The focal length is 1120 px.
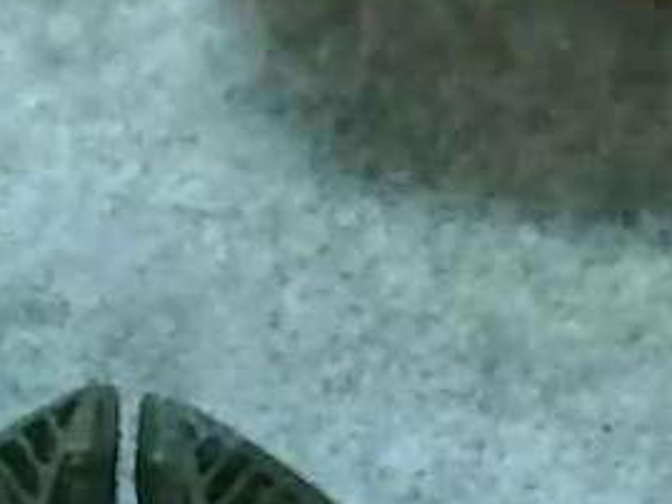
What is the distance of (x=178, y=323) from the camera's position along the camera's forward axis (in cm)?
13.9

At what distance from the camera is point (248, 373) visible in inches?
5.47

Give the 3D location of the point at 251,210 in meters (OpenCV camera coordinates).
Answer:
(-0.011, -0.005, 0.142)

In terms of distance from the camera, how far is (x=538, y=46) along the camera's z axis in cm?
14.9

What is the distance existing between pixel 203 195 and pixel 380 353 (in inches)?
1.16

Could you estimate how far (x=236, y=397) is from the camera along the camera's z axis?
13.8 centimetres

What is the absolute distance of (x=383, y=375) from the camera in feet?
0.462

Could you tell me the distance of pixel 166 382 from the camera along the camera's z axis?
13.8 centimetres

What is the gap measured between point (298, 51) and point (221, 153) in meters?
0.017

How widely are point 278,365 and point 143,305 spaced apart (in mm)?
18

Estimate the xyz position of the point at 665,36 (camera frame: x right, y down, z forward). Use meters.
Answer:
(0.042, -0.028, 0.152)

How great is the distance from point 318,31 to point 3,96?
0.042 metres

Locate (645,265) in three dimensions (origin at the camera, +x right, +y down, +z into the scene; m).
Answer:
(0.038, 0.002, 0.147)

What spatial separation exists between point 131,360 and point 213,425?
22 mm

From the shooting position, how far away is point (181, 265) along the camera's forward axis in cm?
14.0

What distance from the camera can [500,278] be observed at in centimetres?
14.4

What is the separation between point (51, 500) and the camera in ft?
0.345

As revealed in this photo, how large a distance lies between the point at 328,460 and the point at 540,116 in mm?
52
